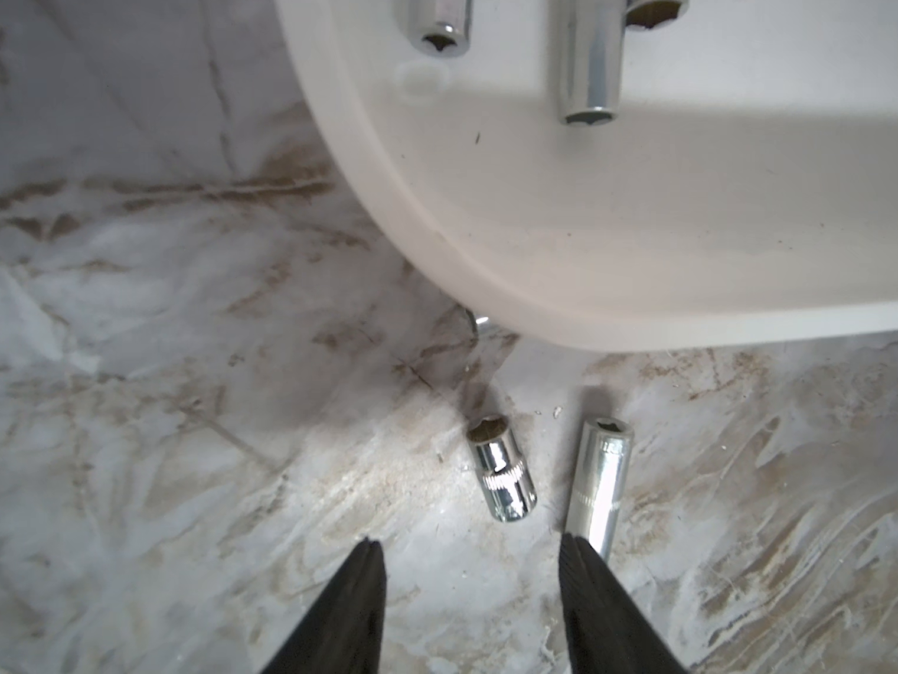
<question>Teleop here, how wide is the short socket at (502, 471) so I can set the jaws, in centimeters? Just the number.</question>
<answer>1.5</answer>
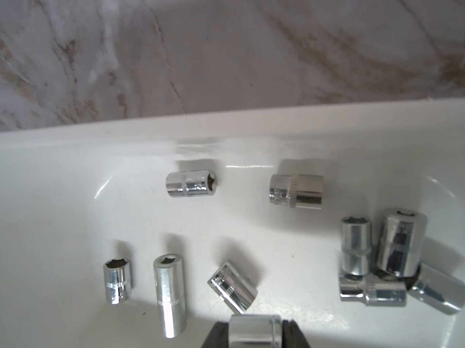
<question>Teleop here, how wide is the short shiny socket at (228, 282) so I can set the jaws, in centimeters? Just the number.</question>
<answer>1.9</answer>
